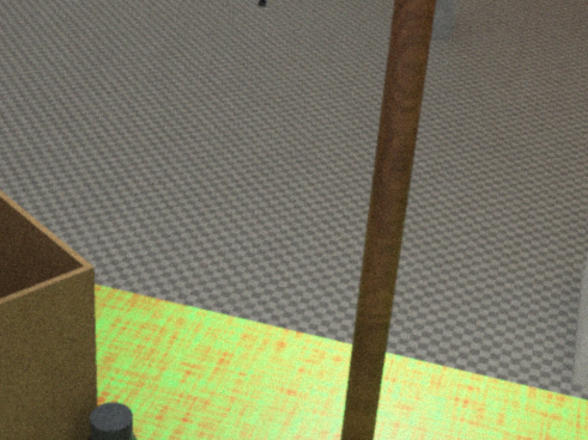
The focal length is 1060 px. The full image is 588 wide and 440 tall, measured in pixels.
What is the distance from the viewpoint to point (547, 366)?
2367mm

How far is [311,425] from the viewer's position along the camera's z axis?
930mm

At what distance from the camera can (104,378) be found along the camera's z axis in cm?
96.3

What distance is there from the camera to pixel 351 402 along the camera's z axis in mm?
775

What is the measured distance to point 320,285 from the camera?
2574 millimetres

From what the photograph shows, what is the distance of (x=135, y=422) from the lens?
91.7 cm

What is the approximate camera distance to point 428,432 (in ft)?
3.060
